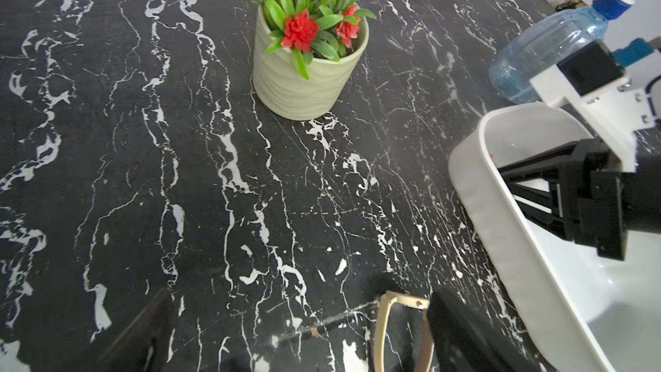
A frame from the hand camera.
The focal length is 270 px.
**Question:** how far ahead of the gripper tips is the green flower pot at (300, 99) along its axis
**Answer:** About 0.187 meters, forward only.

